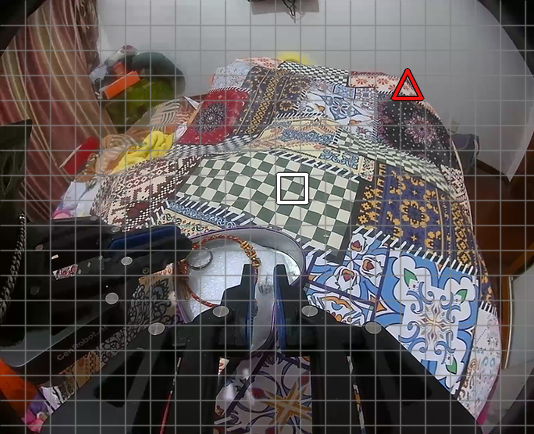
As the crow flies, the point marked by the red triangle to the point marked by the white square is sixty-five centimetres.
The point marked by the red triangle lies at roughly forty-four centimetres from the camera.
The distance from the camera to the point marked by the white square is twenty-two centimetres.
